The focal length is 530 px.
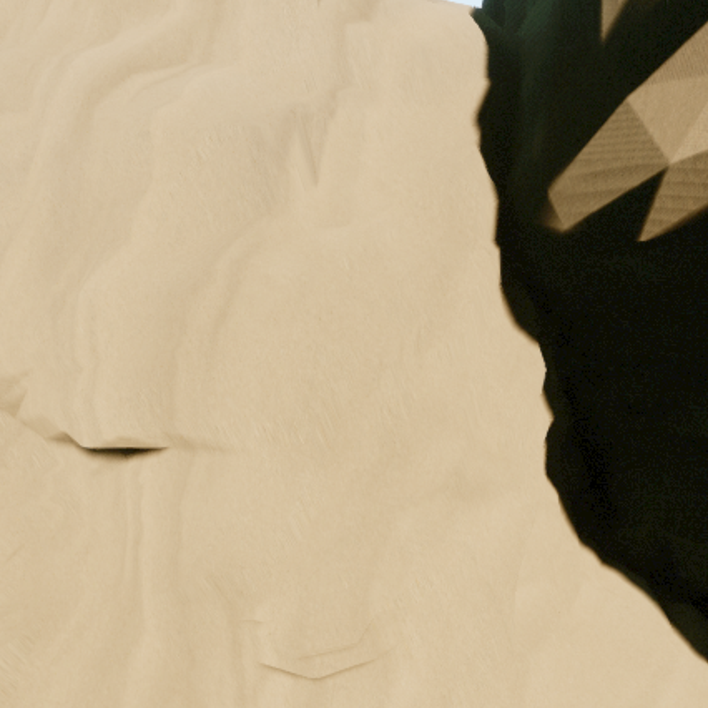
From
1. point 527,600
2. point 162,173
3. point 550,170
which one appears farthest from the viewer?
point 527,600

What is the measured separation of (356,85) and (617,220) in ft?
12.1

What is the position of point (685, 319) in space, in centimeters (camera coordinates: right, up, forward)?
(381, 42, 610)

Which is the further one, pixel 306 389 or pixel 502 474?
pixel 502 474

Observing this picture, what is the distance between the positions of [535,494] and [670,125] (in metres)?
5.41

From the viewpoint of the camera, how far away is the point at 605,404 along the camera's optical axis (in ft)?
27.5

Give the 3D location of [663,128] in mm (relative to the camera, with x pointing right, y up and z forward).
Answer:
(2490, 1819, 4071)

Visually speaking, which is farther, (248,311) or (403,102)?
(403,102)

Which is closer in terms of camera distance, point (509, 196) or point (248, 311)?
point (248, 311)

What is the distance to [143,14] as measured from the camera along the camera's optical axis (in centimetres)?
668

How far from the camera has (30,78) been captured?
6.68 metres

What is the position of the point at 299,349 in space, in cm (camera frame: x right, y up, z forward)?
(-55, 8, 549)

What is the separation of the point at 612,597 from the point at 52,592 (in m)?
7.79

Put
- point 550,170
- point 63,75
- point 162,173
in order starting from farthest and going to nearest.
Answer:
1. point 63,75
2. point 162,173
3. point 550,170

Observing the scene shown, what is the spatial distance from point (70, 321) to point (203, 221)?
1.85 m

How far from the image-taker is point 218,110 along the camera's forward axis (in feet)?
18.9

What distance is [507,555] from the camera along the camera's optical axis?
6.34 m

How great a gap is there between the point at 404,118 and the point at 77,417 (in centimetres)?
539

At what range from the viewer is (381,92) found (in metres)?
6.54

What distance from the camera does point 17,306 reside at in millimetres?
6254

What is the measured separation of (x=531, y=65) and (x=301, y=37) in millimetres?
2845

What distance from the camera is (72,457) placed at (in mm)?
7005

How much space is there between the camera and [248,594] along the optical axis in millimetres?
6127
